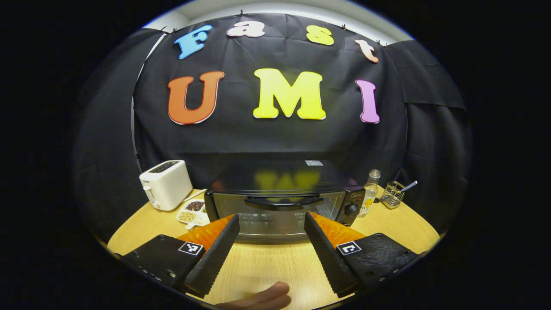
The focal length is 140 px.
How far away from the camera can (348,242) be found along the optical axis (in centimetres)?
6.7

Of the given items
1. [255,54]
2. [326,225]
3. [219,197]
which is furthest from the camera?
[255,54]

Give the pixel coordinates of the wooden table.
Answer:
[267, 267]

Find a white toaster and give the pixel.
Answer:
(165, 184)

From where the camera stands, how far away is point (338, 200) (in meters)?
0.235

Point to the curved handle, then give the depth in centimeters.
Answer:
(284,200), 21.7 centimeters

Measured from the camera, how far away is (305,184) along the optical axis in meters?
0.267

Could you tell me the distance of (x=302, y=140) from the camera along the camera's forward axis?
1.948 feet

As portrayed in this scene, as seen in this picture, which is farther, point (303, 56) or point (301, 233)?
point (303, 56)

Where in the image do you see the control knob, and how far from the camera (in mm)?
(353, 209), 234 mm

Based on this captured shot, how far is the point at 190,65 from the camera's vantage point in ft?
1.467

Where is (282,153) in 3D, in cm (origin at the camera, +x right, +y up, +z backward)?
(3.9, 2.2, -59.8)

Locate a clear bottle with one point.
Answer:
(369,189)

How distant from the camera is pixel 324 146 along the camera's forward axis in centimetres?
60.7

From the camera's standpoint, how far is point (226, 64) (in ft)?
1.592

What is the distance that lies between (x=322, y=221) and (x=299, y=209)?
0.097 m

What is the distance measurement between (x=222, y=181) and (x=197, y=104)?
18.80 inches

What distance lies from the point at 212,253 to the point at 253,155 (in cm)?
53.3

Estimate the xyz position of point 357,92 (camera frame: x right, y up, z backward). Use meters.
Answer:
(0.444, 0.390, -0.552)

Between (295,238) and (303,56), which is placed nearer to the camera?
(295,238)

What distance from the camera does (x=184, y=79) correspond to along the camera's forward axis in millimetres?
461

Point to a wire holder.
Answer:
[391,195]

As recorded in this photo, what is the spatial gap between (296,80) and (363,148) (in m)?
0.525
